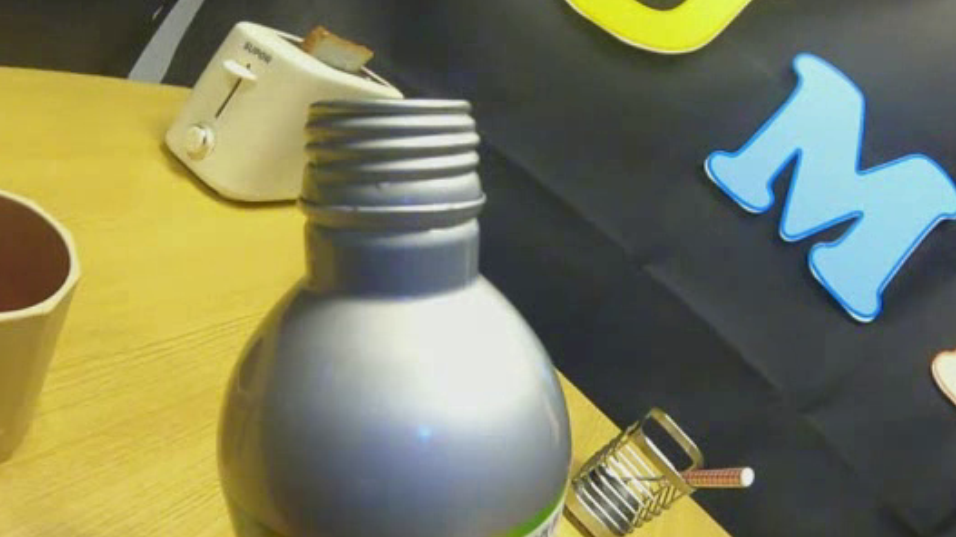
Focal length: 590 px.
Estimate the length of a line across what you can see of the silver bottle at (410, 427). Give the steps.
True span ~ 5.6 cm
Edges: (221, 475), (561, 390)
Apparent span = sqrt((561 - 221)**2 + (475 - 390)**2) = 350 px
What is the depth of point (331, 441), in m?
0.080
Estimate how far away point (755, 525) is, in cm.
69.4
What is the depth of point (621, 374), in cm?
75.5
